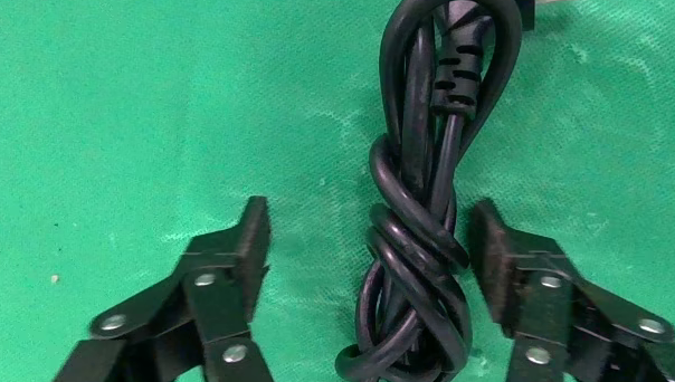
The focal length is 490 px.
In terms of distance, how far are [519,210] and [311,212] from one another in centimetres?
7.0

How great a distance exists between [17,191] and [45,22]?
0.06m

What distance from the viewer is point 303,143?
0.16 meters

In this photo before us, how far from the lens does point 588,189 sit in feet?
0.52

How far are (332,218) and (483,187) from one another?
5.2 centimetres

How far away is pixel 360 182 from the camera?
0.16 metres

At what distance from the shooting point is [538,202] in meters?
0.16

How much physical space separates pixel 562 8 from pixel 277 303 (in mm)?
136

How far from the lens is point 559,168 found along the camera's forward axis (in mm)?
159

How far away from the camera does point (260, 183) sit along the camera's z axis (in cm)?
16.7

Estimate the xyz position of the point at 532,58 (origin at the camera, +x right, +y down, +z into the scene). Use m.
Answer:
(0.063, -0.043, 0.156)

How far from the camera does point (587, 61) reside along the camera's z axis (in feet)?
0.51

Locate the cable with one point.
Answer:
(422, 254)

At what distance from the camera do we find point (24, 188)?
0.18m

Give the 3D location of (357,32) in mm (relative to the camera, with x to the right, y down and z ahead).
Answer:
(6, -50, 156)
